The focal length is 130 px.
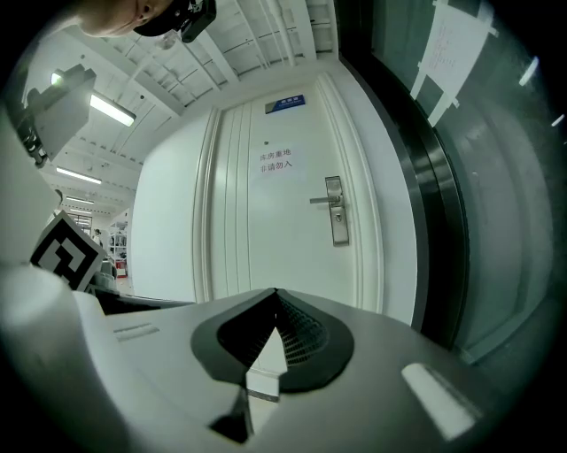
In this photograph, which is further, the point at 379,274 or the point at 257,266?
the point at 257,266

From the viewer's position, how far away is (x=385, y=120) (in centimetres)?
50.8

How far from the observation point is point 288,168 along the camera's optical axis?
2.302 ft

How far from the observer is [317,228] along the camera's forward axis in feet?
2.055

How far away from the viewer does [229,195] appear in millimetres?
798

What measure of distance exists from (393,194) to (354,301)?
52.7 cm

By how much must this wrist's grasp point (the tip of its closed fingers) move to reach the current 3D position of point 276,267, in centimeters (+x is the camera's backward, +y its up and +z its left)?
(-55.8, -17.0, 2.1)

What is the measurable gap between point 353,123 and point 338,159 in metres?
0.241

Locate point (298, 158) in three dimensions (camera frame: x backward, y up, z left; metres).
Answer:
(-0.691, 0.360, -0.087)

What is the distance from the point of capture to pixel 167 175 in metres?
1.007

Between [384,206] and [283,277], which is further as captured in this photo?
[283,277]

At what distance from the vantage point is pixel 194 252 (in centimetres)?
77.1

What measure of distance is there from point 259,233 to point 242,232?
10.7cm

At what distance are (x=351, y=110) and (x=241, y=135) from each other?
2.421ft

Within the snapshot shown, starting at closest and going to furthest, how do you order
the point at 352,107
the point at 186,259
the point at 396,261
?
1. the point at 396,261
2. the point at 352,107
3. the point at 186,259

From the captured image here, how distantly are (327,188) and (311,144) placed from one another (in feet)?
0.926

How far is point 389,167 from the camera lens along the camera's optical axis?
518 mm

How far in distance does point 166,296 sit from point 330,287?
1321mm

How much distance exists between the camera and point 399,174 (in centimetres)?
50.2

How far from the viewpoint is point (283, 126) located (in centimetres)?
74.2

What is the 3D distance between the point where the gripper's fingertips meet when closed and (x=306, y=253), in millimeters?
545

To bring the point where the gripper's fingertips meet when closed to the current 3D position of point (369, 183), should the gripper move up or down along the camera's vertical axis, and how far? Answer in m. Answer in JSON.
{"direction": "up", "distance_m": 0.234}

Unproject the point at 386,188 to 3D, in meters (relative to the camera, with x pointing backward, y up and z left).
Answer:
(-0.516, 0.167, -0.482)

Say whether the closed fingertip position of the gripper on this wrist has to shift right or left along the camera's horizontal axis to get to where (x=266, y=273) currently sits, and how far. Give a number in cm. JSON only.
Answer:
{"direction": "left", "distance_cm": 7.7}

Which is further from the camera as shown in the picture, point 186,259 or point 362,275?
point 186,259

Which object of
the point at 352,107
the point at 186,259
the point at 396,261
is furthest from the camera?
the point at 186,259

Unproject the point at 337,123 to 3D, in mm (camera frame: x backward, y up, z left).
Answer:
(-608, 559, -309)
